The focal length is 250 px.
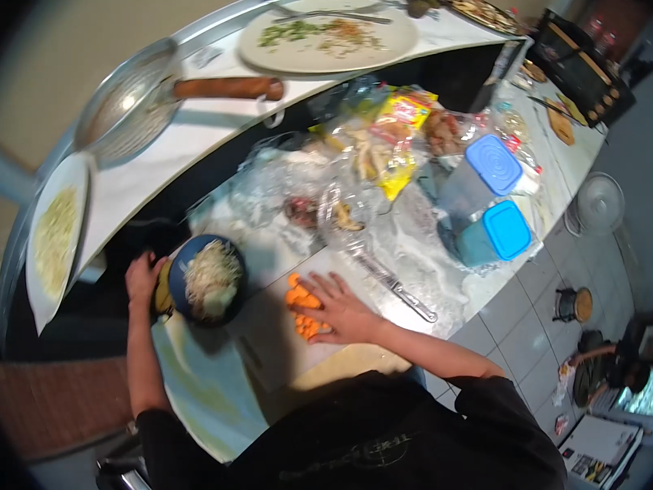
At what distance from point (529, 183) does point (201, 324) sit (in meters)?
0.862

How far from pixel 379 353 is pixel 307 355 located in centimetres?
14.6

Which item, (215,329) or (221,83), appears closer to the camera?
(221,83)

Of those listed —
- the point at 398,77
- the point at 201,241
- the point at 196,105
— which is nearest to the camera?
the point at 196,105

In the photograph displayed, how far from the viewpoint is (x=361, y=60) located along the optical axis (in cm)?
23.7

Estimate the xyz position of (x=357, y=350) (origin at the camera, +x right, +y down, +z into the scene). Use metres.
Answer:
(0.060, 0.213, 0.475)

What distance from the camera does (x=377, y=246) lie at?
0.520m

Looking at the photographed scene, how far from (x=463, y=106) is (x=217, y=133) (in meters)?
0.647

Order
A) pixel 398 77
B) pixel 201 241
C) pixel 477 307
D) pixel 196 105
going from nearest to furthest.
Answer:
pixel 196 105, pixel 477 307, pixel 201 241, pixel 398 77

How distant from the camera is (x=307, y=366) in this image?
462 mm

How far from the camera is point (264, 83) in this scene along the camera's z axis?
158 millimetres

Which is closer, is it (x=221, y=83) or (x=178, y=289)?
(x=221, y=83)

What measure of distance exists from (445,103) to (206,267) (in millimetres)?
742

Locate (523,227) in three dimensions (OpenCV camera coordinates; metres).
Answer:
(0.360, -0.031, 0.356)

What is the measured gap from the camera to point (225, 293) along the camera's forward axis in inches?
18.30

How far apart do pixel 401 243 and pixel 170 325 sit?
1.882 ft

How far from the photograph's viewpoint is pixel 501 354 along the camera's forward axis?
1.194 meters

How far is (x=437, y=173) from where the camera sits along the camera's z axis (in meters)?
0.555

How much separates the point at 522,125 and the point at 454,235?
1.453 ft

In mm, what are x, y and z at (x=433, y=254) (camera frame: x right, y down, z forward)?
(231, 20, 510)

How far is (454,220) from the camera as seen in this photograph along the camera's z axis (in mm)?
519

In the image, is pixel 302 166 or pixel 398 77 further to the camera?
pixel 398 77

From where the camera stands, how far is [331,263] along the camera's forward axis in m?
0.510
